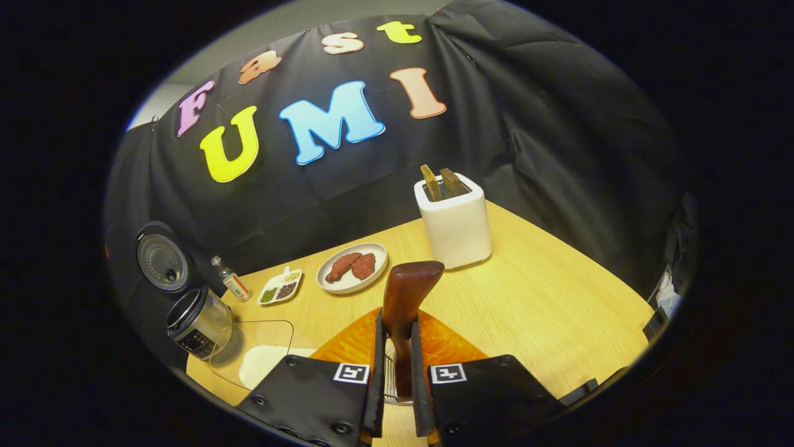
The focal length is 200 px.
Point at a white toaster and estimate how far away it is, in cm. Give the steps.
Pixel: (454, 223)
Edges: (425, 227), (486, 210)
Span in pixels = sqrt((486 - 425)^2 + (227 - 210)^2) = 63 px
True span ≈ 11.4 cm
Distance = focal length * true span / span in pixels = 200 * 11.4 / 63 = 36.2 cm
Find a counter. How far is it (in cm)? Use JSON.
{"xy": [545, 298], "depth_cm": 24.2}
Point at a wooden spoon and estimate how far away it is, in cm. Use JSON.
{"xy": [407, 298], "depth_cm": 10.3}
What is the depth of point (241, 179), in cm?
60.2
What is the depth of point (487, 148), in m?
0.746
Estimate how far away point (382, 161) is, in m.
0.735
